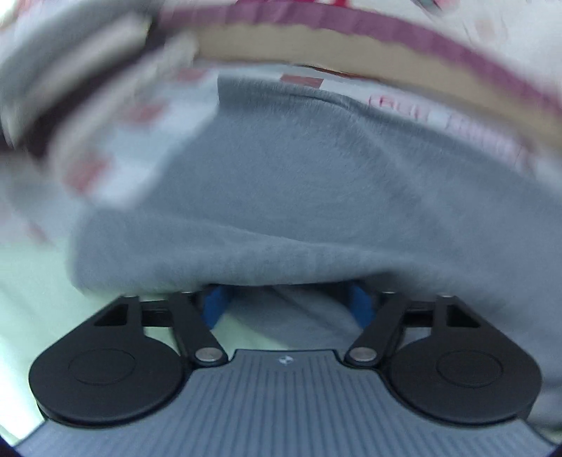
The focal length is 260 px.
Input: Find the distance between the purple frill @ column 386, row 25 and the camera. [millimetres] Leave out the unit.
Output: 301
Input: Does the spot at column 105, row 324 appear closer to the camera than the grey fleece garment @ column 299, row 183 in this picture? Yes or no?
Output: yes
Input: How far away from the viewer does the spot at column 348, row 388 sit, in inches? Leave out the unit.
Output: 2.1
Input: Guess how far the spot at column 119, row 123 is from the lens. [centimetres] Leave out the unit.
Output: 34.3
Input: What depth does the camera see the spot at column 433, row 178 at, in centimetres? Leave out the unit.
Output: 25.9
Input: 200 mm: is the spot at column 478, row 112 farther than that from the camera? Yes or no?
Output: yes
